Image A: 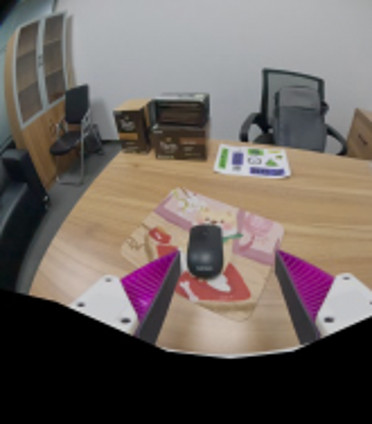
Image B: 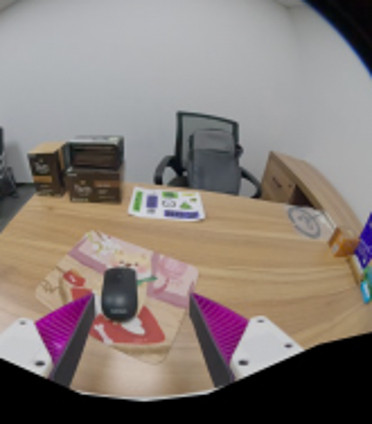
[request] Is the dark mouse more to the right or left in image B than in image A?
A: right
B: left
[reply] B: left
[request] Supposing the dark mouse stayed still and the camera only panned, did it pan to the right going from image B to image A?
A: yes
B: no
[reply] B: no
